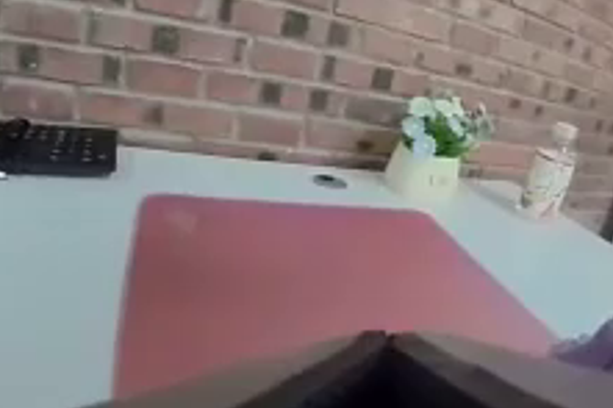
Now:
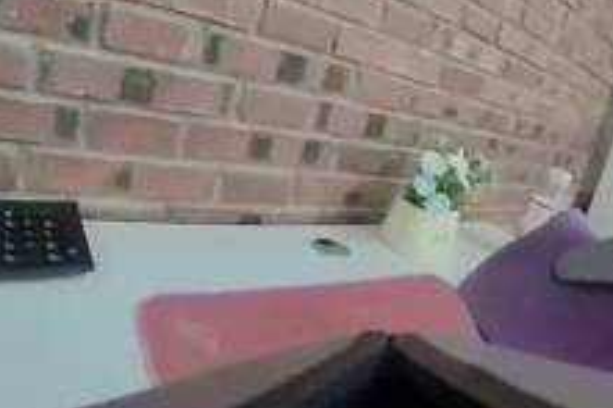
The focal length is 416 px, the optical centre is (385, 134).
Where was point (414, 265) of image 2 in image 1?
[405, 202]
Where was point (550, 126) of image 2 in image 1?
[586, 90]
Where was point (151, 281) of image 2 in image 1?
[163, 183]
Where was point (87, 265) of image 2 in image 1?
[111, 167]
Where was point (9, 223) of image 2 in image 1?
[60, 139]
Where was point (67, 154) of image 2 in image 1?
[112, 93]
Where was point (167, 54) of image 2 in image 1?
[187, 13]
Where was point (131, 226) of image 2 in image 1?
[161, 152]
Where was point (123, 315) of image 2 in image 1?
[129, 202]
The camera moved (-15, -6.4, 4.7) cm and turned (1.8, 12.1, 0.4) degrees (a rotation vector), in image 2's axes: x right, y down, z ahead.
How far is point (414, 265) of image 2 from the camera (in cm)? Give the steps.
Same point in image 1: (405, 202)
Lens distortion: small
Corrected for the turn = (405, 202) rotated by (-1.8, -12.1, -0.4) degrees = (317, 217)
Parallax in x = 317 - 414 = -97 px
Pixels from centre = 317 - 385 = -68 px
Depth = (focal length * move right - pixels from centre * move ahead) / parallax = (416 * (-15) - (-68) * 4.7) / (-97) = (-6240 - (-319.6)) / (-97) = -5920.4 / (-97) = 61.0 cm
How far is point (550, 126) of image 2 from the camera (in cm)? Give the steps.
Same point in image 1: (586, 90)
Lens distortion: too large to triangulate
Depth ≈ 109.0 cm
